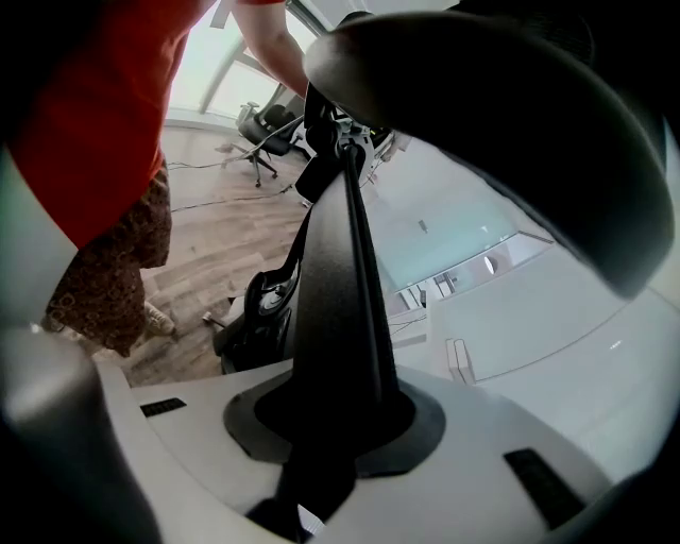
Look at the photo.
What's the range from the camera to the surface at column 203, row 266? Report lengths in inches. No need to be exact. 34in, roughly.
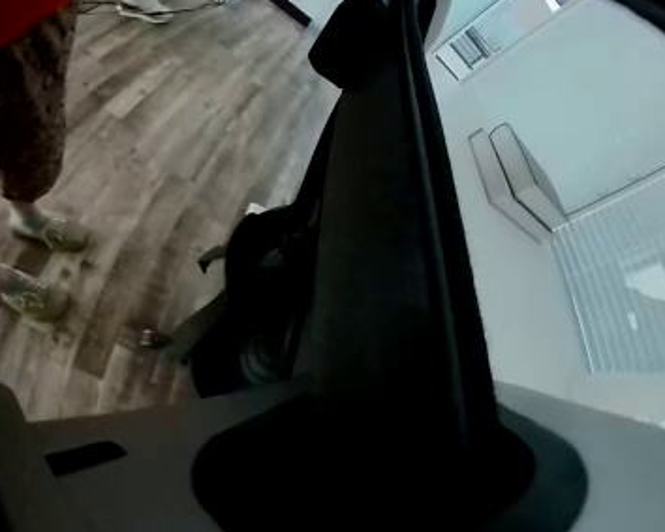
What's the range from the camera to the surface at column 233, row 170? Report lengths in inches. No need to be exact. 49in, roughly.
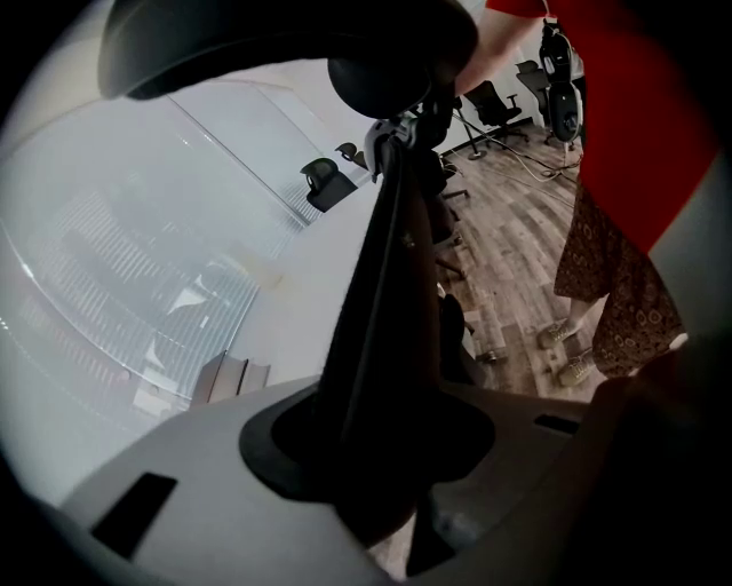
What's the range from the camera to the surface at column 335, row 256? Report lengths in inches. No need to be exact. 16in, roughly.
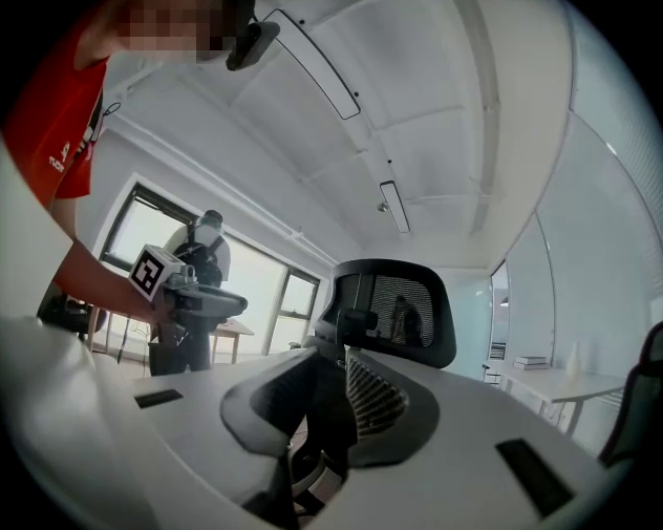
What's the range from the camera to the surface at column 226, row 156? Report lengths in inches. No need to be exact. 65in, roughly.
